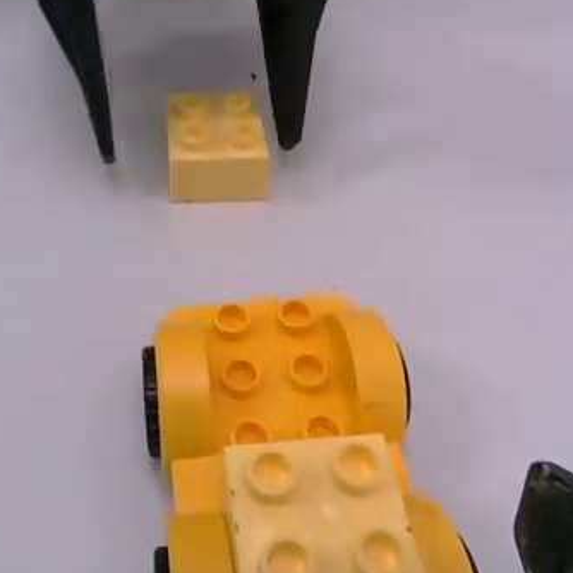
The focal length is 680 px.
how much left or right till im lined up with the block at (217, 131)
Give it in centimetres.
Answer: 0.5 centimeters right
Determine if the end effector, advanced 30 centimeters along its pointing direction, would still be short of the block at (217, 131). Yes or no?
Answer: no
